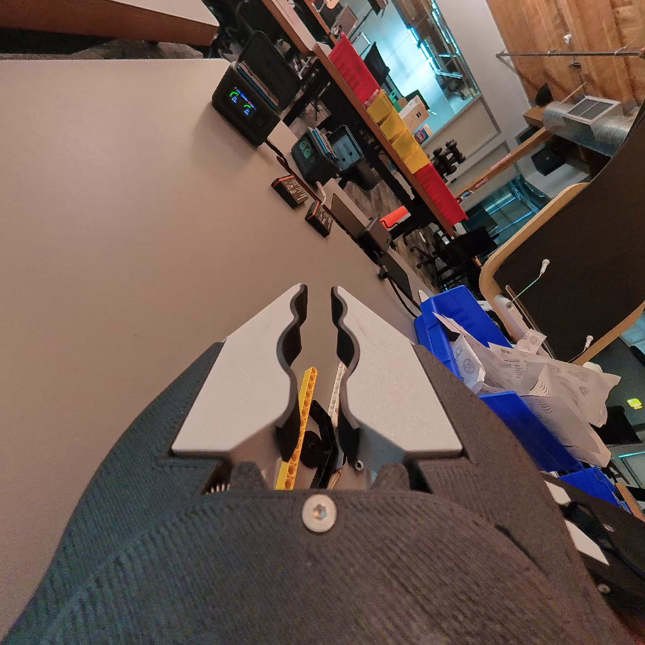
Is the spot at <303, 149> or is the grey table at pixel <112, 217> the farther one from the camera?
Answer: the spot at <303, 149>
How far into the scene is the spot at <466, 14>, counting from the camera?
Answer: approx. 4868 millimetres
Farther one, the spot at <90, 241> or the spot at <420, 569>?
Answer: the spot at <90, 241>
